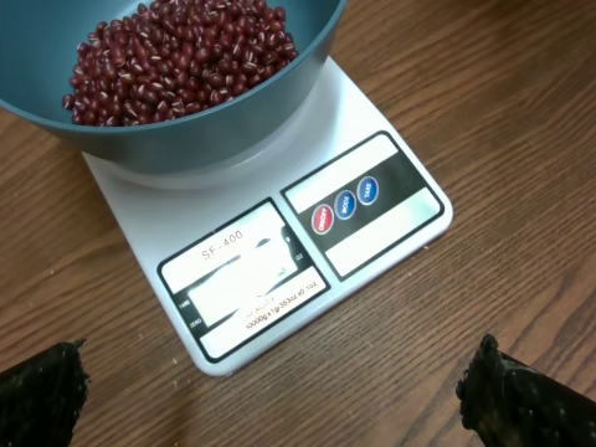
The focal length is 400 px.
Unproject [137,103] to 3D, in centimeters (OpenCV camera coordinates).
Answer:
(-7.6, -5.7, 18.7)

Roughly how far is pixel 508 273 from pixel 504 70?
13.6cm

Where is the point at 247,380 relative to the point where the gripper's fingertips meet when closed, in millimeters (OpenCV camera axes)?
(-20, 43, 101)

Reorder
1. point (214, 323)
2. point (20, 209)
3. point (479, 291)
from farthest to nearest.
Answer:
point (20, 209)
point (479, 291)
point (214, 323)

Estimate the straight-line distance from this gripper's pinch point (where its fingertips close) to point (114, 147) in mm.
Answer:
100

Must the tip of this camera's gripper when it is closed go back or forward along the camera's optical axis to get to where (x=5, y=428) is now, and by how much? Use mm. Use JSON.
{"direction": "back", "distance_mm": 27}

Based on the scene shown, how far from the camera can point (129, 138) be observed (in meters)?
0.135

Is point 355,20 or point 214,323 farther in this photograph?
point 355,20

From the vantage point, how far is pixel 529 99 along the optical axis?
0.254 metres

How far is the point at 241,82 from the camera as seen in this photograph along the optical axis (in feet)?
0.624

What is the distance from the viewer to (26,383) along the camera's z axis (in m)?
0.073

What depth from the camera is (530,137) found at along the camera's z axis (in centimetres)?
24.4

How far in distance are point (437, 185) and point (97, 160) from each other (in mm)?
186

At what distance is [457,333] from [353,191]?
3.47 inches

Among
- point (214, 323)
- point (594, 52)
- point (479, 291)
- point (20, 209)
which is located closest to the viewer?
point (214, 323)

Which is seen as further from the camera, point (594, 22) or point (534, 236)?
point (594, 22)

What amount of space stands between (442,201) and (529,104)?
0.100 meters

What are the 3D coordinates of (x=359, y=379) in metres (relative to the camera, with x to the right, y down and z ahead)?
(0.030, 0.076, 0.196)

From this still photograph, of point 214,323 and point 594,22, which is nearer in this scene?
point 214,323

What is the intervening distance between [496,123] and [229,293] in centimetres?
18.8

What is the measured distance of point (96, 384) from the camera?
0.196 metres

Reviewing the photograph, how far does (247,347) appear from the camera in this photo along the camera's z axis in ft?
0.617

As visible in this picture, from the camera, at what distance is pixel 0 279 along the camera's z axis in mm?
217

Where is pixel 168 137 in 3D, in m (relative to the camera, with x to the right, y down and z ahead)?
(-0.045, -0.030, 0.138)

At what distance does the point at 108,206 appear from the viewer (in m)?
0.232

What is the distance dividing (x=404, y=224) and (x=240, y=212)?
0.276 feet

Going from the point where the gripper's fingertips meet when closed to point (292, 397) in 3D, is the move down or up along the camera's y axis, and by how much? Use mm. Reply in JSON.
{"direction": "down", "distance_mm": 50}
